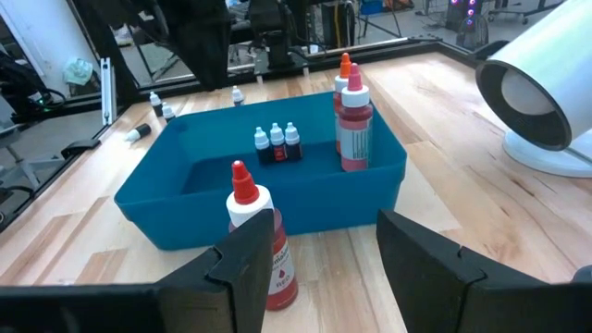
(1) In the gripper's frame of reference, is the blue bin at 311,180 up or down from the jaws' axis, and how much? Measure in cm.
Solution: 3.7 cm down
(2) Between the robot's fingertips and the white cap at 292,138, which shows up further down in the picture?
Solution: the robot's fingertips
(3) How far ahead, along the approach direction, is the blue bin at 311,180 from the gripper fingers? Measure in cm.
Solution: 12.3 cm
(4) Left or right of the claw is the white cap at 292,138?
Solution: left
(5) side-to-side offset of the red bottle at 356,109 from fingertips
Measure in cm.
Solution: 5.0 cm right
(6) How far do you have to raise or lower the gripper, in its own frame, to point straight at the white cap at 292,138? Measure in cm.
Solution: 4.0 cm down
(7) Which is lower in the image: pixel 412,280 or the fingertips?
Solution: pixel 412,280
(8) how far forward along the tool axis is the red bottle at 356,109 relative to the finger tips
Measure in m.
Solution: 0.205 m
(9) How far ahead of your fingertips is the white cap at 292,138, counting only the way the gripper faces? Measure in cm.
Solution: 26.3 cm
